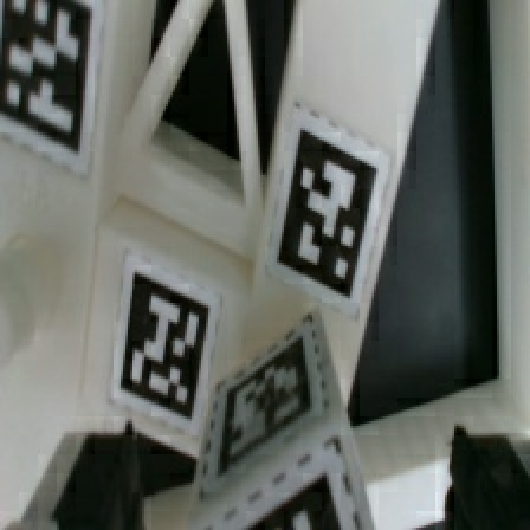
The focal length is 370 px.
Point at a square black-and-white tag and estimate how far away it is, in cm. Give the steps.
Position in the image: (169, 322)
Opposite edges: (118, 338), (212, 350)
Size in pixels = sqrt((212 - 118)^2 + (350 - 338)^2) = 95 px
Actual size ≈ 2.4 cm
Distance = focal length * actual size / size in pixels = 370 * 2.4 / 95 = 9.3 cm
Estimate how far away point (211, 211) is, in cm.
10.0
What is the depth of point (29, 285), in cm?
8.6
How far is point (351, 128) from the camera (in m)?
0.089
